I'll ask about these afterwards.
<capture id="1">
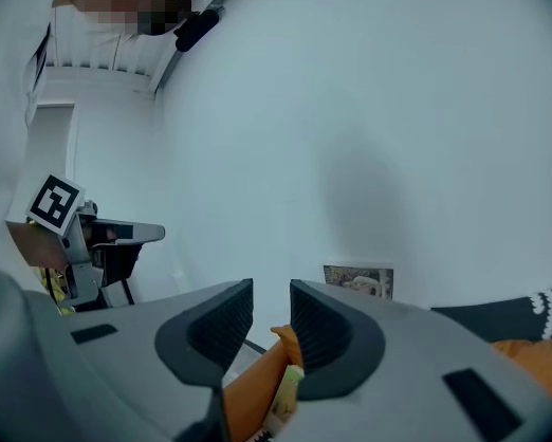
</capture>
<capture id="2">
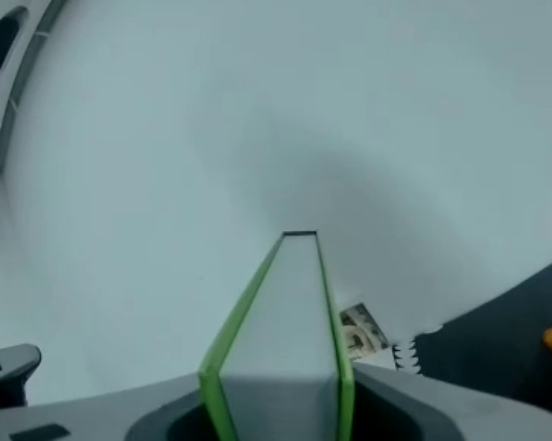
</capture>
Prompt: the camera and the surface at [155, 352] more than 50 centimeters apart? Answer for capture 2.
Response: Yes

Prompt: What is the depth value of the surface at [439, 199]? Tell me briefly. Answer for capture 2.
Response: Depth: 37.2 centimeters.

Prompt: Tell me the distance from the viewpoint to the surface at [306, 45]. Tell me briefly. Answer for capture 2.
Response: The camera is 42.8 centimeters from the surface at [306, 45].

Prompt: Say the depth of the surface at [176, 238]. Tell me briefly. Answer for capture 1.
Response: Looks like 146.2 centimeters.

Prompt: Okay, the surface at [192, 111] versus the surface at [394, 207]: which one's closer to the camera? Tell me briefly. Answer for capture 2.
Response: The surface at [394, 207] sits closer.

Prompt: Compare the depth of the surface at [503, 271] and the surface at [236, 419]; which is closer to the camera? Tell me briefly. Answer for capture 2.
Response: It looks like the surface at [236, 419] is nearer.

